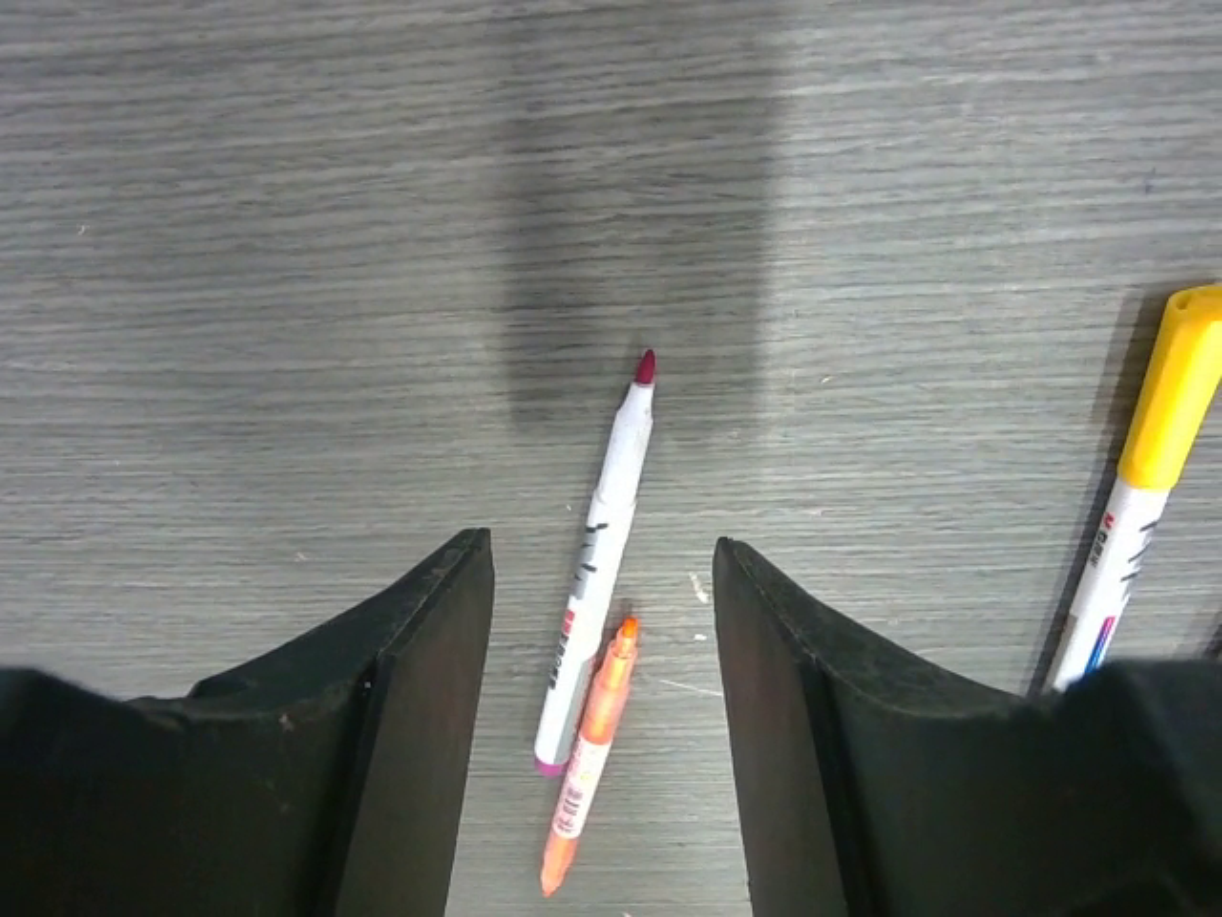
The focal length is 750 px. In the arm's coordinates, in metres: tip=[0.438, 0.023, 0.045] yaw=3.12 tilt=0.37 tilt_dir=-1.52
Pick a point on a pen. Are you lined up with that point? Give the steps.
Pen: at (613, 505)
Going straight down, the gripper lands at: (604, 492)
Gap right in the picture ~ 0.002 m
Gap up in the picture ~ -0.004 m
Picture right, in the arm's axes = (cos(yaw), sin(yaw)) = (cos(3.12), sin(3.12)) = (-1.000, 0.022)
Picture up, in the arm's axes = (-sin(yaw), cos(yaw)) = (-0.022, -1.000)
Move = gap right * picture right + gap up * picture up = 0.002 * (-1.000, 0.022) + (-0.004) * (-0.022, -1.000) = (-0.002, 0.004) m
Goal = tip + move = (0.438, 0.023) + (-0.002, 0.004) = (0.436, 0.027) m
Distance to move = sqrt((-0.002)**2 + 0.004**2) = 0.004 m
Lined up (within 0.02 m)? 0.004 < 0.02, so yes
